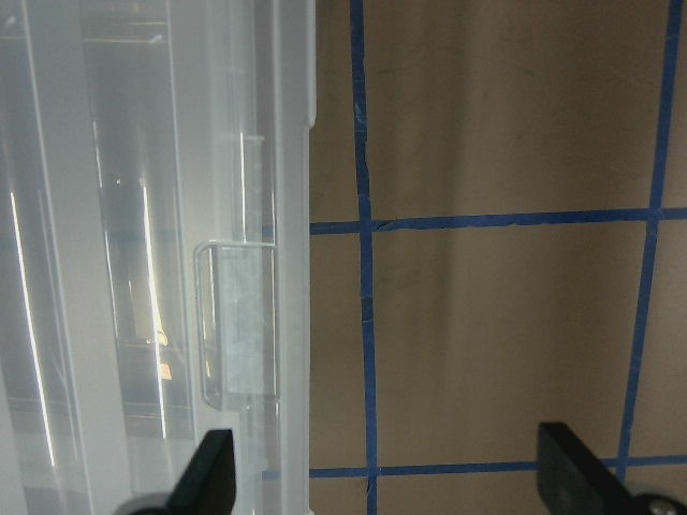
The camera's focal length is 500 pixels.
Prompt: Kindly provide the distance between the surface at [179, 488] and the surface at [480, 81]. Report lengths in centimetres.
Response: 35.8 cm

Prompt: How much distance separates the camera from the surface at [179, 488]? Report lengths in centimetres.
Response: 11.3 cm

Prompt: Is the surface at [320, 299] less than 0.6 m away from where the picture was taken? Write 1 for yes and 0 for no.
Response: 1

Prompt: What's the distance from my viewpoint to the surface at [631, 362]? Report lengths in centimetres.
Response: 44.5 cm

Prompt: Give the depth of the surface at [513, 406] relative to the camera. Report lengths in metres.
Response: 0.457 m

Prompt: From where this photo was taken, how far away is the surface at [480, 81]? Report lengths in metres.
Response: 0.383 m

